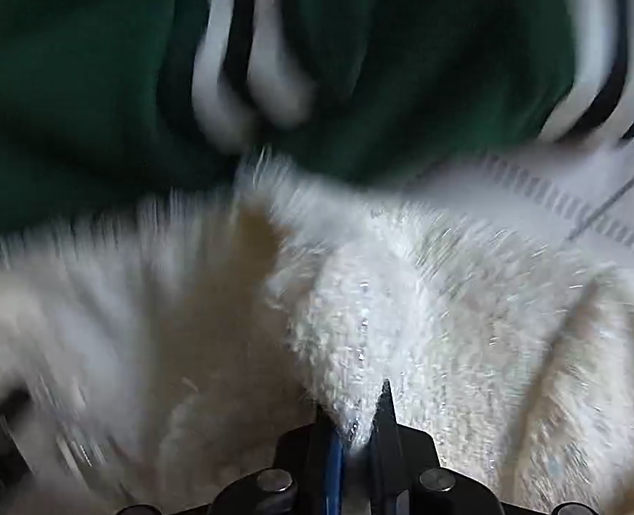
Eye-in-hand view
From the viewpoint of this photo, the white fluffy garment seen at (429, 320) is 11.3 cm away.
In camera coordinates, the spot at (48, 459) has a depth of 13.1 cm.
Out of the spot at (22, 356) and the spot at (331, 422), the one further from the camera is the spot at (22, 356).
